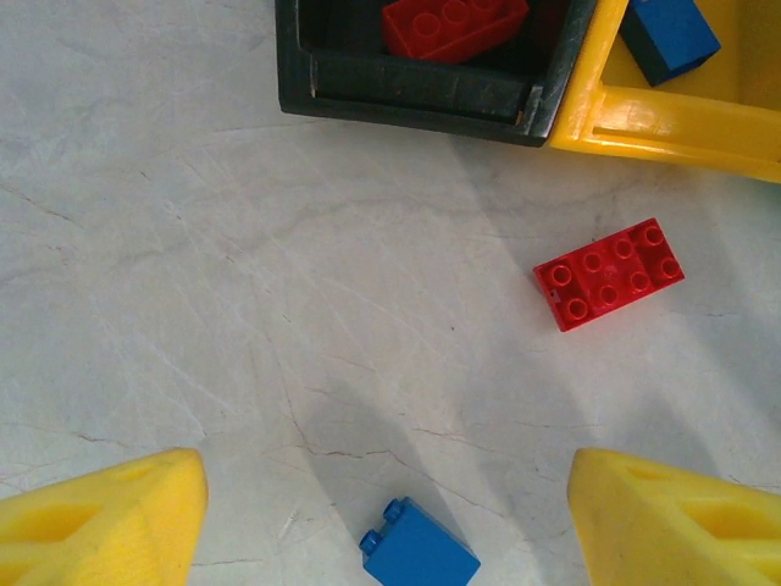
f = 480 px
**Question:** Suppose the blue lego located at x=419, y=560 slid a tiny bit left within the picture. Would its on-screen distance from the red lego located at x=610, y=275 grow?
**Answer:** yes

**Question:** To list the blue lego located at x=419, y=560 ahead of the red lego located at x=610, y=275 when naming things across the image from one edge to the other, which edge, right or left, do you begin at?
**Answer:** left

**Question:** Pushing a blind up over this picture from the bottom, which disappears first: the red lego located at x=610, y=275 or the blue lego located at x=419, y=560?
**Answer:** the blue lego

